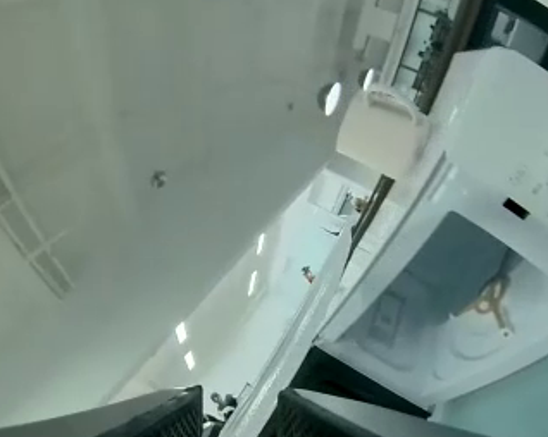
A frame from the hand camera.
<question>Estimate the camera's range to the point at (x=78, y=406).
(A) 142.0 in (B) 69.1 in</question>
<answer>B</answer>
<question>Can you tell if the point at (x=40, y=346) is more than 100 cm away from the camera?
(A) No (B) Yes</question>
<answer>B</answer>
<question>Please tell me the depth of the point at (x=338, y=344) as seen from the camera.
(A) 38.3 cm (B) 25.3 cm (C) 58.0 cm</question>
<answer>A</answer>
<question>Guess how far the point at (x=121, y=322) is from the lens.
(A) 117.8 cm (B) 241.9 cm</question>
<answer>B</answer>
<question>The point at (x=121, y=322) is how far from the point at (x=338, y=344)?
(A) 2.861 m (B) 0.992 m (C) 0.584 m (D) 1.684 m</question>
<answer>A</answer>
